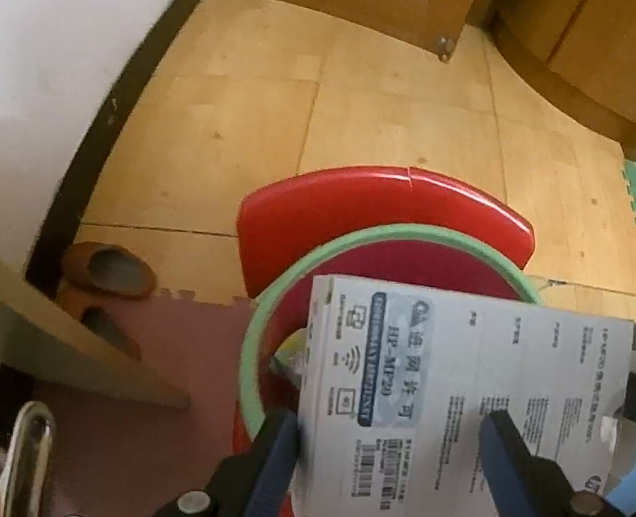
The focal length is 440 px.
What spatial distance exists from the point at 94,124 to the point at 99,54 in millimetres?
164

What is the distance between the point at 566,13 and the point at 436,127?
1.664 feet

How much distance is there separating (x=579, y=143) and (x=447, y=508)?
1.276 metres

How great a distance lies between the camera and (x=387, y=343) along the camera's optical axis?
118 millimetres

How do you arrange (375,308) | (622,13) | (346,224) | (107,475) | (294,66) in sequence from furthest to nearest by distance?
(294,66), (622,13), (107,475), (346,224), (375,308)

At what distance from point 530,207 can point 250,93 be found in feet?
2.491

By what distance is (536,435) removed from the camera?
0.121 metres

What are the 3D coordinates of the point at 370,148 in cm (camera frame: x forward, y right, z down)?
(100.4, 11.7, -26.2)

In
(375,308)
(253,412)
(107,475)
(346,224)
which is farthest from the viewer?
(107,475)

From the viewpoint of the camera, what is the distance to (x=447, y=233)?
350 millimetres

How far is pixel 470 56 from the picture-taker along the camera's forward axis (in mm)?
1206

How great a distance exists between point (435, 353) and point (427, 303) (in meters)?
0.015

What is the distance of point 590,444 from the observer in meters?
0.124

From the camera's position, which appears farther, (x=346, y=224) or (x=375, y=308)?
(x=346, y=224)

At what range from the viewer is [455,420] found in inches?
4.64

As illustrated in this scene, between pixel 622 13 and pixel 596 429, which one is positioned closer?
pixel 596 429

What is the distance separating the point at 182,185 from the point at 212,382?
17.37 inches

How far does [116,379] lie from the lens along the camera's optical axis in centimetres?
50.0

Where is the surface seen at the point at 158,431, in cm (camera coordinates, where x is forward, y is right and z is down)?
(70.4, -29.8, 29.9)

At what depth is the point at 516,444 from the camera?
0.309 ft

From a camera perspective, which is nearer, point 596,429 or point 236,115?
point 596,429

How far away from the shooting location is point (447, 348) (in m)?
0.121

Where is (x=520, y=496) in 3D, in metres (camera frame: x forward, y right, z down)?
(0.076, 0.043, 0.051)
